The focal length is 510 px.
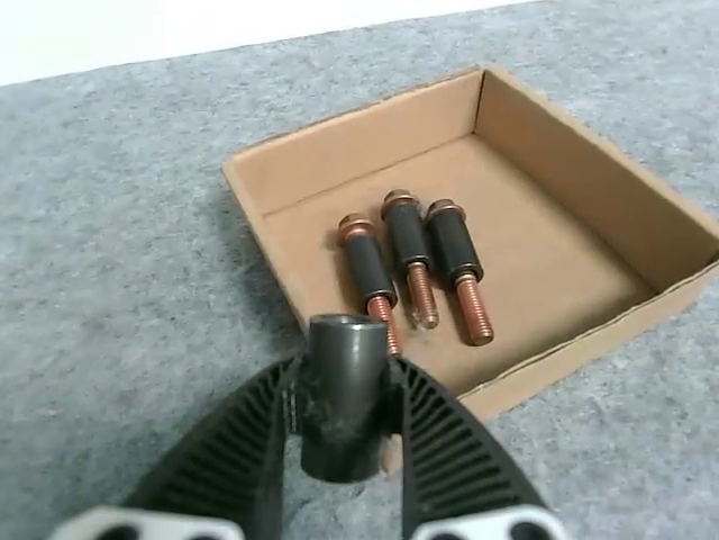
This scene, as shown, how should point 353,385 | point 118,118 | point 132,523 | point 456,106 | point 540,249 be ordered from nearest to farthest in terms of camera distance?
1. point 132,523
2. point 353,385
3. point 540,249
4. point 456,106
5. point 118,118

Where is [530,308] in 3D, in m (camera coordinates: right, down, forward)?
(0.069, 0.017, 0.220)

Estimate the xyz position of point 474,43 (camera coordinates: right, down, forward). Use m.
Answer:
(0.077, -0.170, 0.381)

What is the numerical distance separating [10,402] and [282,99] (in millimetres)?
236

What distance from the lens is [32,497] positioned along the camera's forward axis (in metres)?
0.18

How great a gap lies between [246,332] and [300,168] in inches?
3.56

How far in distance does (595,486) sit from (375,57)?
31.5cm

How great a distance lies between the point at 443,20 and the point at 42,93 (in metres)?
0.31

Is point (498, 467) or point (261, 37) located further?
point (261, 37)

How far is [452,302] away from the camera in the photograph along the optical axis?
22.4cm

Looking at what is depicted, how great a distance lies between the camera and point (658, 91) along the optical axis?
32.6 centimetres

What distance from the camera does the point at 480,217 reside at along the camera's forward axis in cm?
25.8

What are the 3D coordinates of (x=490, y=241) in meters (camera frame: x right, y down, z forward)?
(0.058, -0.014, 0.248)

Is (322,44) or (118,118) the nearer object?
(118,118)

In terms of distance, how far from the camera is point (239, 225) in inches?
10.53

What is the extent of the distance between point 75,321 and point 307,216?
11.8cm

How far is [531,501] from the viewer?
0.08m

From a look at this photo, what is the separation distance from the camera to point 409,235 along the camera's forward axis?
0.749 feet

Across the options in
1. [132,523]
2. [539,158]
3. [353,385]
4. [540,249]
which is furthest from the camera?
[539,158]

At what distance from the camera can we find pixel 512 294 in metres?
0.23

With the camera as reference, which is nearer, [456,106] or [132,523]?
[132,523]

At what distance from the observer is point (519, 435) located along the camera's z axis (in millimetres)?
185

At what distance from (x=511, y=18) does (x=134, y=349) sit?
36.6 centimetres
